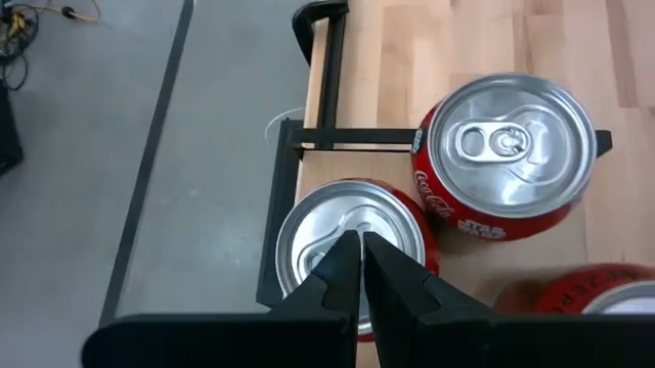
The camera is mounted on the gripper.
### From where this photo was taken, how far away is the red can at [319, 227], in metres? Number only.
0.13

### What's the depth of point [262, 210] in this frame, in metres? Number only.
1.32

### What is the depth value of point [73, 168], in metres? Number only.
1.64

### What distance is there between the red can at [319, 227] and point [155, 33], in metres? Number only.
2.05

